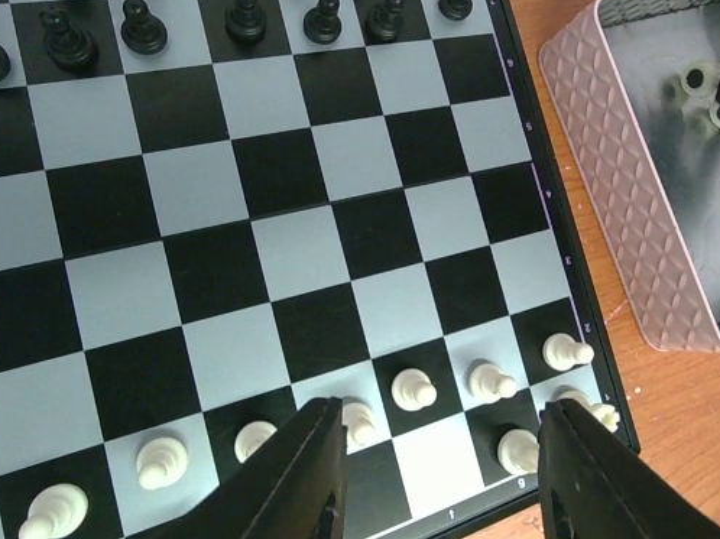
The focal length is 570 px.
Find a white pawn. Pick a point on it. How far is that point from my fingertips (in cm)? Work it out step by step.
Where the fingertips would meet: at (444, 435), depth ≈ 9.5 cm
White pawn: at (57, 512), depth ≈ 17.3 cm
Ahead = object depth - fingertip depth = 17.3 - 9.5 = 7.8 cm
Right of the fingertips ≈ -11.8 cm
Down from the fingertips ≈ 5.3 cm
Total distance = √(ahead² + right² + down²) = √(7.8² + (-11.8)² + 5.3²) = 15.1 cm
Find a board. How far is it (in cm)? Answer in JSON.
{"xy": [230, 233], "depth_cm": 21.2}
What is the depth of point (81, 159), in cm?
20.0
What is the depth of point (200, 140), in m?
0.214
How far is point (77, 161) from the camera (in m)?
0.199
